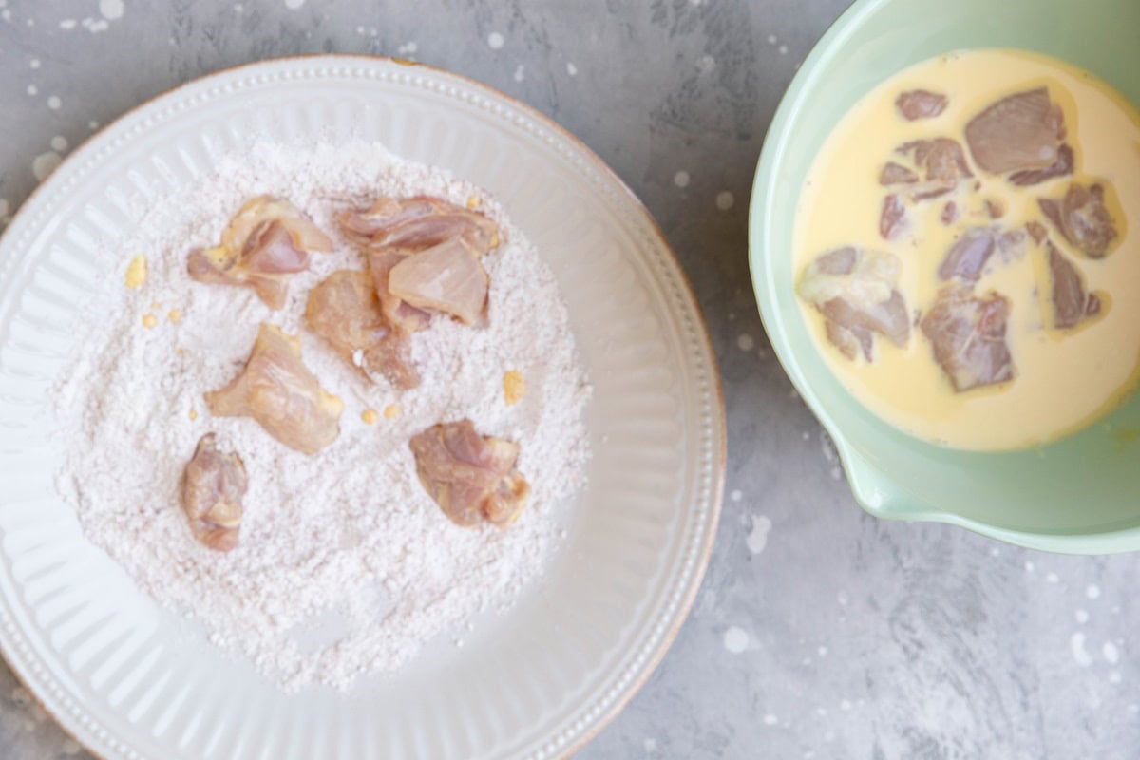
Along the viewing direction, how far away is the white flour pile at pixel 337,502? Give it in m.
around 0.457 m

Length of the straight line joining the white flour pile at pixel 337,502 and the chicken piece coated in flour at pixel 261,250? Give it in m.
around 0.094 m

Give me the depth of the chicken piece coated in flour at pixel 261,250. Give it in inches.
around 17.4 in

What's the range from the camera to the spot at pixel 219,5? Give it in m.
around 0.462 m

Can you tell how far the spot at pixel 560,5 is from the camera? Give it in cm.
around 46.4 cm

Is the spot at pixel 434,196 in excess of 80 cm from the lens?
no

